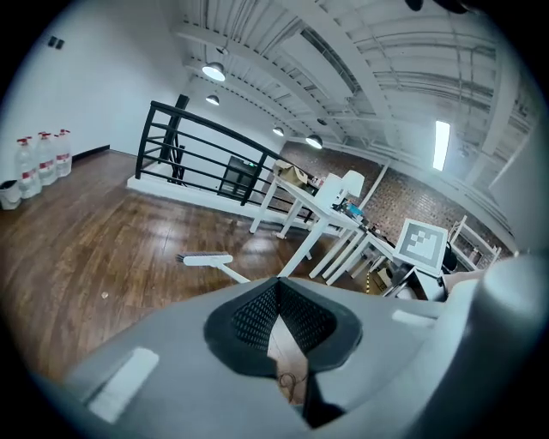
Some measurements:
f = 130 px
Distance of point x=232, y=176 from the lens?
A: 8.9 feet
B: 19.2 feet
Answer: B
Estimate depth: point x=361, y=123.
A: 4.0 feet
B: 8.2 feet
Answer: B
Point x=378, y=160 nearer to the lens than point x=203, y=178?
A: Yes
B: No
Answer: A
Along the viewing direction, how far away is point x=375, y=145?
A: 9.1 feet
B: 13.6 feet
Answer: A
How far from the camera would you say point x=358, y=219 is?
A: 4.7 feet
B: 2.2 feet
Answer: A
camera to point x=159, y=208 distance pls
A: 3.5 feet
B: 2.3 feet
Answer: A
